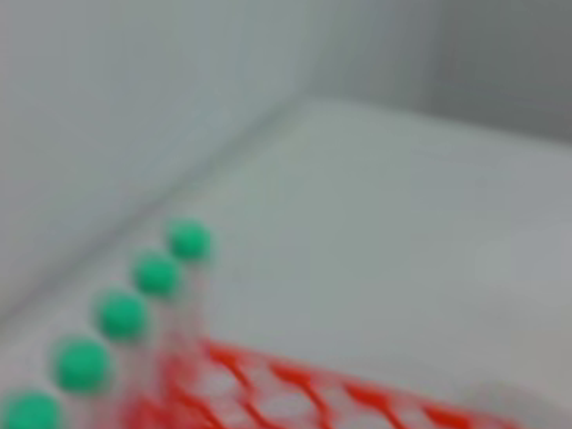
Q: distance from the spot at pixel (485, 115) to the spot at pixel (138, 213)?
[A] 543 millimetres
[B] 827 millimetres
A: A
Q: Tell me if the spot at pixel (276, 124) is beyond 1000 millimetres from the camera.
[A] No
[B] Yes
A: A
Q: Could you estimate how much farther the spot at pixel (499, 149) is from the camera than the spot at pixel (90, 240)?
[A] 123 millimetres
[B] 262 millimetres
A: B
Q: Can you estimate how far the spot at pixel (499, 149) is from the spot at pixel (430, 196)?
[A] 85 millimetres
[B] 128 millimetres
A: B
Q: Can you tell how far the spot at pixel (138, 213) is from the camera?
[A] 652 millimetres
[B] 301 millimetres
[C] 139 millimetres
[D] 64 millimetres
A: A
